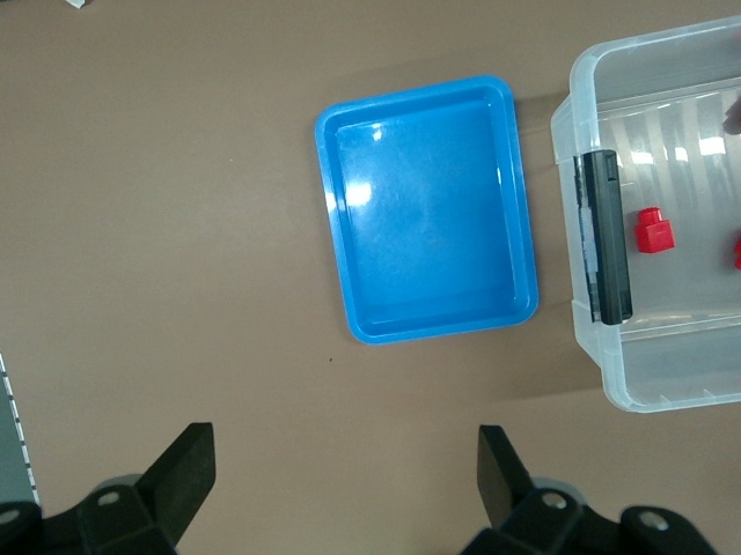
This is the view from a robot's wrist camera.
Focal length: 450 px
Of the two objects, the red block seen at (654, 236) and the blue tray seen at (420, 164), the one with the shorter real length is the red block.
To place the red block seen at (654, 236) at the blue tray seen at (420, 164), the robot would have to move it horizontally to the left in the image.
